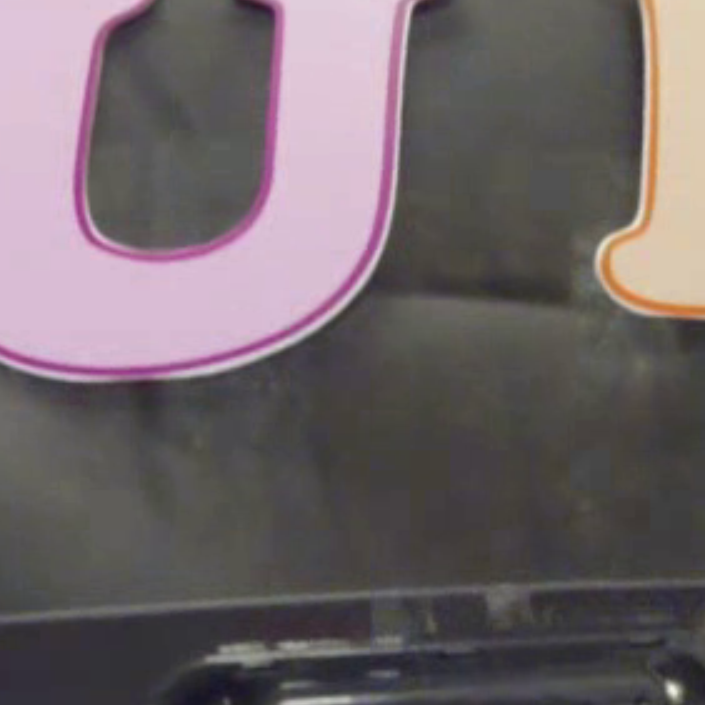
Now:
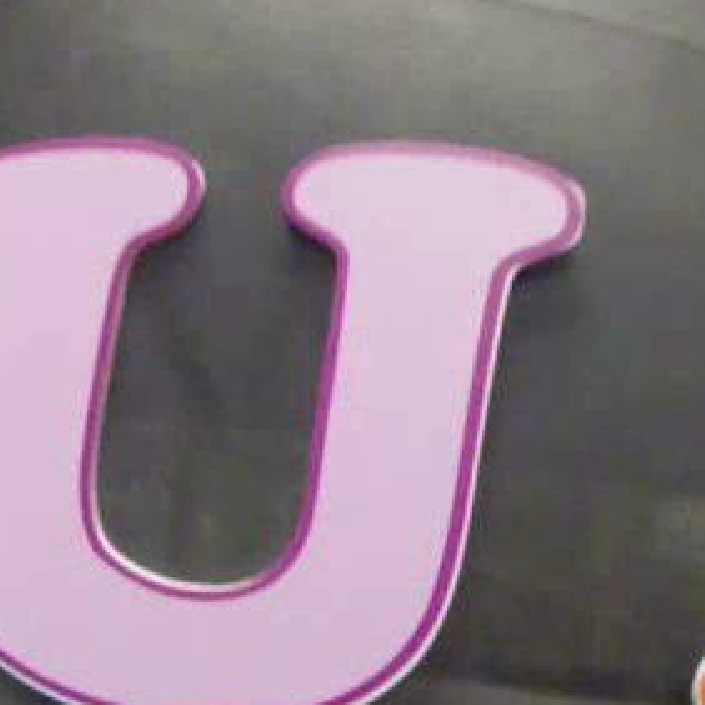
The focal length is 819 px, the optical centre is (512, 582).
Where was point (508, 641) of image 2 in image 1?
[438, 258]
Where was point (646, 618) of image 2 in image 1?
[548, 233]
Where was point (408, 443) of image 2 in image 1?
[340, 125]
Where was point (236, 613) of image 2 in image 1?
[213, 264]
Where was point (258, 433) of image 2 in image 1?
[219, 135]
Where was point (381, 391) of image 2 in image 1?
[315, 91]
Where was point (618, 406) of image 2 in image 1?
[503, 89]
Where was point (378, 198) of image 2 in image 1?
out of view
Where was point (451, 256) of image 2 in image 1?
out of view
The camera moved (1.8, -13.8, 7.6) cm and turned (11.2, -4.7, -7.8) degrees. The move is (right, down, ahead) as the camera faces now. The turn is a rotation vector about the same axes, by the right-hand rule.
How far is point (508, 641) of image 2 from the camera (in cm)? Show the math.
Match in image 1: (438, 258)
Lens distortion: too large to triangulate
Depth ≈ 35.0 cm
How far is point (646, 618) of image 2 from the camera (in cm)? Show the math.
Match in image 1: (548, 233)
Lens distortion: too large to triangulate
Depth ≈ 35.6 cm
